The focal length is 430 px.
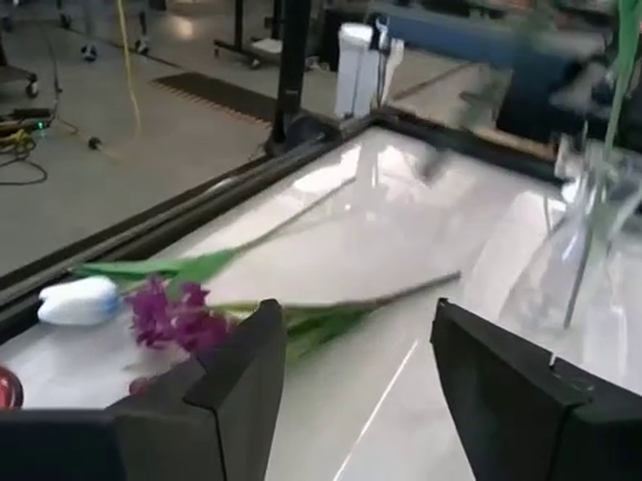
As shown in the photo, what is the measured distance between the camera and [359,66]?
10.005ft

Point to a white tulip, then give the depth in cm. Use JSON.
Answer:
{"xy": [78, 301], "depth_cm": 27.7}

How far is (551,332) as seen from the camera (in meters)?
0.362

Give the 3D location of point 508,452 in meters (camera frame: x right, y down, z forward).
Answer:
(0.031, 0.035, 0.071)

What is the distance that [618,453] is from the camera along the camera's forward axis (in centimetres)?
4.8

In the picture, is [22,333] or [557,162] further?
[557,162]

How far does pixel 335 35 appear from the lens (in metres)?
4.109

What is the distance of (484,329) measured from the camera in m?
0.088

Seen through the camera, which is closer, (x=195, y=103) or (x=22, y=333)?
(x=22, y=333)

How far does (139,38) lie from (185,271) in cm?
443.9

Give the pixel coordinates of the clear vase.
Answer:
(586, 254)

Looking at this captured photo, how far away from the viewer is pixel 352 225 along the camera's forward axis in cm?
45.7

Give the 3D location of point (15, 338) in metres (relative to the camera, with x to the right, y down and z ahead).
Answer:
(-0.198, 0.064, 0.277)

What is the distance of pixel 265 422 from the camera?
0.276ft

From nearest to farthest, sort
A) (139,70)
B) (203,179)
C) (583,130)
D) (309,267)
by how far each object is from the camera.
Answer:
(309,267)
(583,130)
(203,179)
(139,70)

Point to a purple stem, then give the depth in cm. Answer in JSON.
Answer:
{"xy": [179, 318], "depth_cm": 23.9}

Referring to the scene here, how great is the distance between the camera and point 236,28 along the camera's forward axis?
13.552ft

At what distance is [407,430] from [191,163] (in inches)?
90.56

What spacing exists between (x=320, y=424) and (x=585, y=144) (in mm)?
725

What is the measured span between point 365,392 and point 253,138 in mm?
2608
